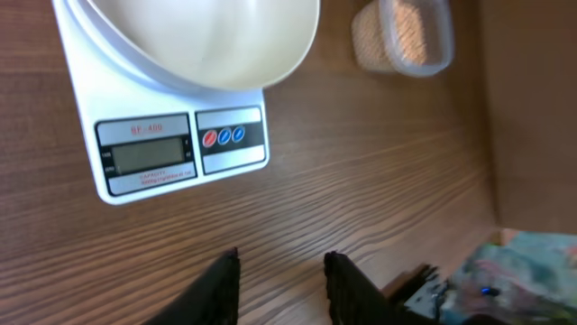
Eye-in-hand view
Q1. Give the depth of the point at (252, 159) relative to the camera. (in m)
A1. 0.28m

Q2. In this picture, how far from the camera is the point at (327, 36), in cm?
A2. 38cm

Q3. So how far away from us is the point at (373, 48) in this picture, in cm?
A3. 38cm

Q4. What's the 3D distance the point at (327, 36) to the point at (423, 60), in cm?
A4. 17cm

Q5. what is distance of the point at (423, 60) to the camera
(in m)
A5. 0.45m

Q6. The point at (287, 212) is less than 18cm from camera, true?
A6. no

